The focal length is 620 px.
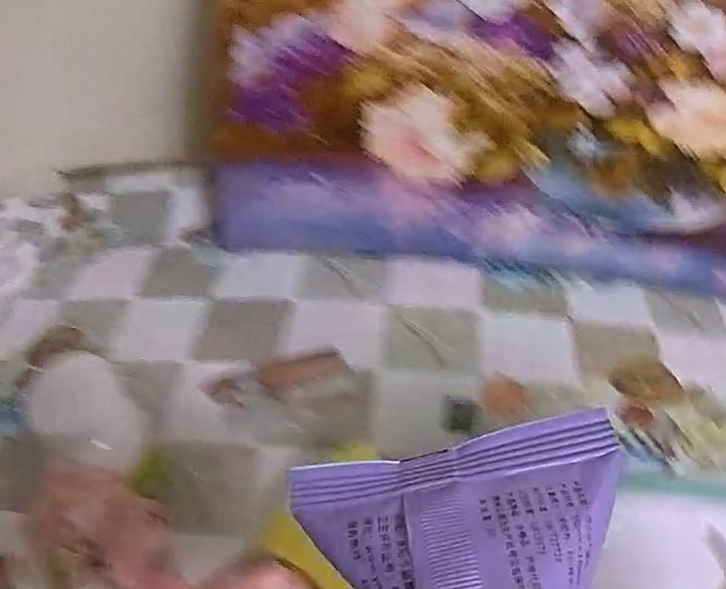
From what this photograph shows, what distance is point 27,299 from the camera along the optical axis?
0.476 metres

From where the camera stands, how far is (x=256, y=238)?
487 millimetres

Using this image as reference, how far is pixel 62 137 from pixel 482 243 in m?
0.431

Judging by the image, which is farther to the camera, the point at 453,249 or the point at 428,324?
the point at 453,249

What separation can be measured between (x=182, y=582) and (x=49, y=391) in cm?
11.3

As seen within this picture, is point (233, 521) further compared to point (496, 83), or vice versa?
point (496, 83)

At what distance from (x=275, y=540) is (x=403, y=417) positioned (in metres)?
0.117

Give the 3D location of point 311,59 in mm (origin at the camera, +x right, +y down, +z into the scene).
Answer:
(-41, -170, 420)

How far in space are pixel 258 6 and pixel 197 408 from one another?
28.1 cm

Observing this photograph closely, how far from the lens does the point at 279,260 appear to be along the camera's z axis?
0.484m

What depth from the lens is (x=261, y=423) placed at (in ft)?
1.226

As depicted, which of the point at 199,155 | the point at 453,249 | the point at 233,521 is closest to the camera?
the point at 233,521

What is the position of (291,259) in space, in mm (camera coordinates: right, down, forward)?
(-56, -29, 484)

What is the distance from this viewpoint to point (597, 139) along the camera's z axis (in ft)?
1.366

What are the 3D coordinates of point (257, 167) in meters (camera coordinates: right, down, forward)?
(-0.081, -0.099, 0.461)

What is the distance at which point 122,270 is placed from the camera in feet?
1.610

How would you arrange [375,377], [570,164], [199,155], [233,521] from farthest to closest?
[199,155] > [570,164] > [375,377] > [233,521]

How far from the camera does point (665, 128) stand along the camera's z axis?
40.4 cm

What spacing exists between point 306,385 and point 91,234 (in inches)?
11.15

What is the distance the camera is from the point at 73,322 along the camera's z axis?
451 mm

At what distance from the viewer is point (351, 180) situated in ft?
1.501

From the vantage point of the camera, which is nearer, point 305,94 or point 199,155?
point 305,94
